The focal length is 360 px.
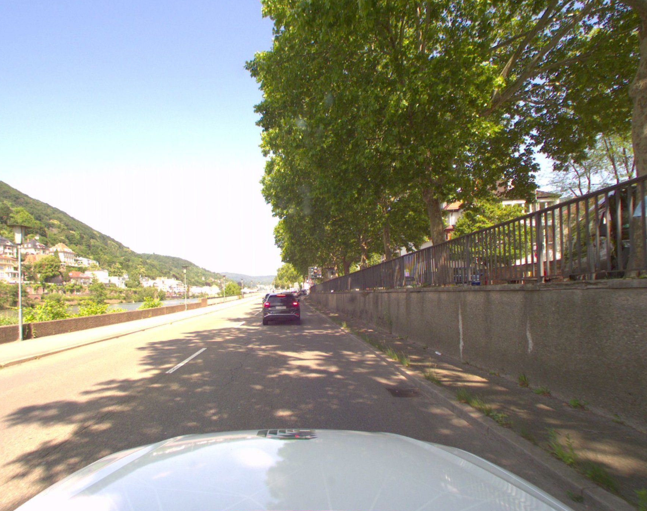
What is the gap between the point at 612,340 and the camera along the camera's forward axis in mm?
4027

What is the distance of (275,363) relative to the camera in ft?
24.5

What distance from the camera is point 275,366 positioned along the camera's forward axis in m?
7.21

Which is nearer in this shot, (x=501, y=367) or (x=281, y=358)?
(x=501, y=367)

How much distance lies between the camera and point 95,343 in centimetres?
1152

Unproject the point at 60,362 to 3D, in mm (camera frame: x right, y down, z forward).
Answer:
(-6585, 2613, 8068)

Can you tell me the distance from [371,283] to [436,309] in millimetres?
7133

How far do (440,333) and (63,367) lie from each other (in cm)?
856

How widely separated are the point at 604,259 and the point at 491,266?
2.29 meters

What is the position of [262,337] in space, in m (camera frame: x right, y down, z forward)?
(-2.14, 2.78, 12.03)

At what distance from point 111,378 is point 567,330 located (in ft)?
23.2

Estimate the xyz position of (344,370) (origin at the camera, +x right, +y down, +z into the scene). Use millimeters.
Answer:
(382, 2214, 6897)

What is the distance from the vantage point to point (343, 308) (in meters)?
22.1

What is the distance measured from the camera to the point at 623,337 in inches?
153

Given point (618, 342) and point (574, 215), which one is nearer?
point (618, 342)

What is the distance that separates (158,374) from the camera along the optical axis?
21.0 feet

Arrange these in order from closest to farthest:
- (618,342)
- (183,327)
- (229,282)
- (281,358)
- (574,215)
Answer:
1. (618,342)
2. (574,215)
3. (281,358)
4. (183,327)
5. (229,282)

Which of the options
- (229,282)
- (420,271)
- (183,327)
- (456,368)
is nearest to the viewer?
(456,368)

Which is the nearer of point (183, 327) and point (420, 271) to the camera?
point (420, 271)

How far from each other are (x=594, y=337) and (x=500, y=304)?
180cm

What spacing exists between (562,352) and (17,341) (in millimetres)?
15604

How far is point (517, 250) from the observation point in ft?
19.2

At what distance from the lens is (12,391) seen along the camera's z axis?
17.6ft
